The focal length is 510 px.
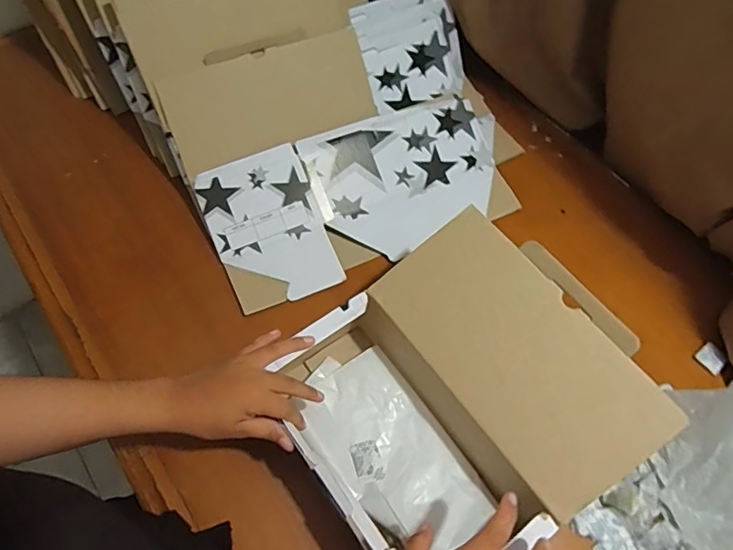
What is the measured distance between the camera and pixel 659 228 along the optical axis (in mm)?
750

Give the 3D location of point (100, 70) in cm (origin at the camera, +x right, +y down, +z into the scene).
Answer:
(-39.3, -30.2, 72.2)

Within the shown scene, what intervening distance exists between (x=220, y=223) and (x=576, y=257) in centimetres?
48.2

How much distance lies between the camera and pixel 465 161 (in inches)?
29.43

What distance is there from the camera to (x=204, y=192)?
2.134 ft

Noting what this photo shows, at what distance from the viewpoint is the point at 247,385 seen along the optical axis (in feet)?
1.52

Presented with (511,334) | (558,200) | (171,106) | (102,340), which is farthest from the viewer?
(558,200)

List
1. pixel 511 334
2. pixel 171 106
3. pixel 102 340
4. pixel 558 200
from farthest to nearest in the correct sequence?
1. pixel 558 200
2. pixel 171 106
3. pixel 102 340
4. pixel 511 334

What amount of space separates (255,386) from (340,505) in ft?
0.42

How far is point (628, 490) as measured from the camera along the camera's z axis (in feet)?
1.82

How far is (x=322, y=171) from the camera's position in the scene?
26.92 inches

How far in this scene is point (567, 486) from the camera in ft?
1.51

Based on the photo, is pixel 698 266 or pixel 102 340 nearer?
pixel 102 340

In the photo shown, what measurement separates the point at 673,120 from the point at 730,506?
1.406ft

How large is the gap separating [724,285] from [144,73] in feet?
2.61

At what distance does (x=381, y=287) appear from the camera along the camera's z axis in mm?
552

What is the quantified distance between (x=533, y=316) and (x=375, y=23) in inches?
18.31

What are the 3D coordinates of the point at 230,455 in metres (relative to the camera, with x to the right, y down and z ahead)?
(-0.148, 0.196, 0.545)

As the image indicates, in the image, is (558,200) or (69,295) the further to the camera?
(558,200)

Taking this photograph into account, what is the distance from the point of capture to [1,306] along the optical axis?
1.30 m

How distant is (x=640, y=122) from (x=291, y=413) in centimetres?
58.3

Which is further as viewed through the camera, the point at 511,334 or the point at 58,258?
the point at 58,258

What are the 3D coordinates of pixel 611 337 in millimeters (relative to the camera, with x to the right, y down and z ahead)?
(223, 57, 488)
